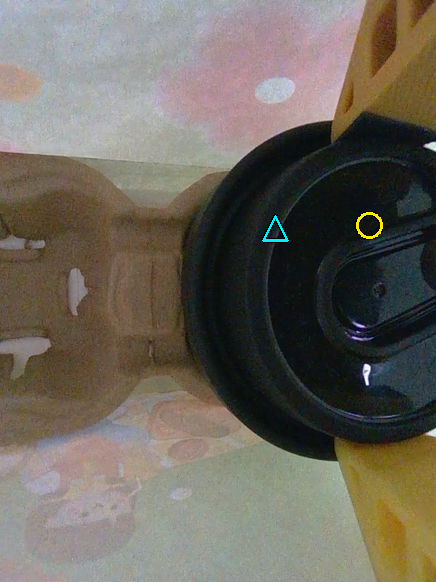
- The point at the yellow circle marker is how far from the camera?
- 3.3 in.
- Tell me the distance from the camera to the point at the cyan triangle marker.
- 3.0 in.
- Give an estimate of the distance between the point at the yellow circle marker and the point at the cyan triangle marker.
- 1.0 in.
